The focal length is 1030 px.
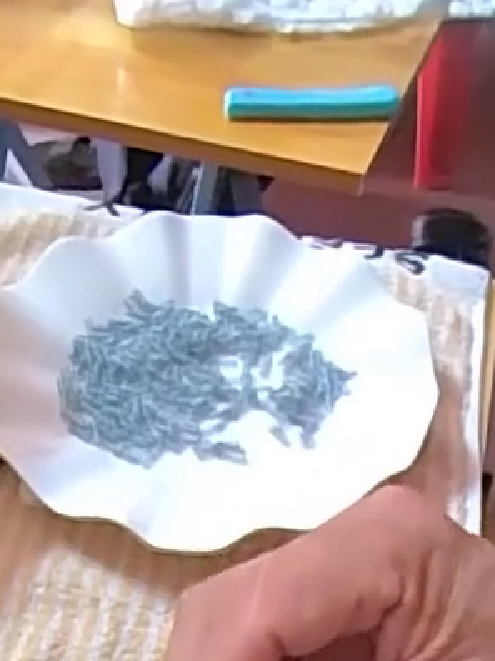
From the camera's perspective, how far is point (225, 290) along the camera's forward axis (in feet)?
1.548

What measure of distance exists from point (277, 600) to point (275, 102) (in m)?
0.422

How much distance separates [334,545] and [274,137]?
39.4 centimetres

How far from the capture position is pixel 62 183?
1141 mm

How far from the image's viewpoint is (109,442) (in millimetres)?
404

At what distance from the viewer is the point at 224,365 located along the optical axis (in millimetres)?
441

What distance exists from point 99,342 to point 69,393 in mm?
34

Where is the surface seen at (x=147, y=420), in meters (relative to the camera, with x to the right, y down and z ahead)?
(-0.040, 0.037, 0.413)

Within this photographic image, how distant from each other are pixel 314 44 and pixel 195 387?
1.125ft

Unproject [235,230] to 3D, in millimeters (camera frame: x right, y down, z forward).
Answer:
(-6, -46, 490)

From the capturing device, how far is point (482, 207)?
4.555ft

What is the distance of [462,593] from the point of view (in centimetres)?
24.1

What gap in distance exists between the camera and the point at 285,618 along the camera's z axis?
0.238m

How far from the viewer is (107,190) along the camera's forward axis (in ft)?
3.740

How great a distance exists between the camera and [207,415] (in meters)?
0.418

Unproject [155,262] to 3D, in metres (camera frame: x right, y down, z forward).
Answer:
(-0.043, -0.031, 0.477)
